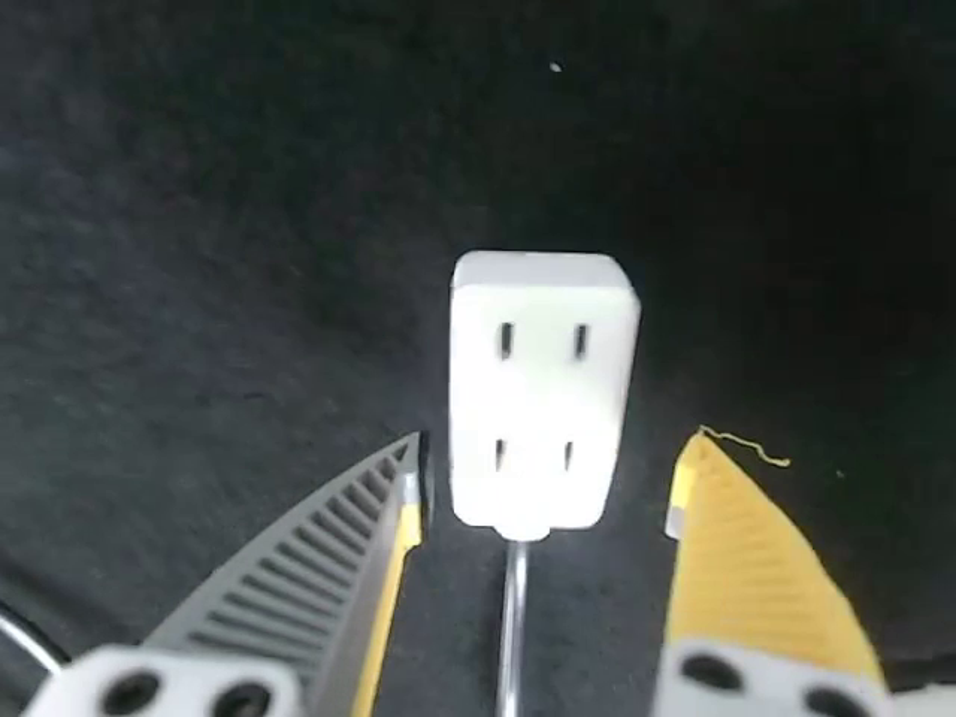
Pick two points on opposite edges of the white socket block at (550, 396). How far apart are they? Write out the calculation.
Actual size ≈ 3.0 cm
Endpoints: (450, 394), (626, 399)
Apparent size = √((626 − 450)² + (399 − 394)²) = 176 px
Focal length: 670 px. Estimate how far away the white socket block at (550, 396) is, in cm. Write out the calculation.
Depth = focal length × actual size ÷ apparent size = 670 × 3.0 ÷ 176 = 11.4 cm
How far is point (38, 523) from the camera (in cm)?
18.1
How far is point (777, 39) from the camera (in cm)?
12.1
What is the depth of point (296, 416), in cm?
15.9
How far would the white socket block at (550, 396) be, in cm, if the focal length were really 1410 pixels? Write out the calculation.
Depth = focal length × actual size ÷ apparent size = 1410 × 3.0 ÷ 176 = 24.0 cm
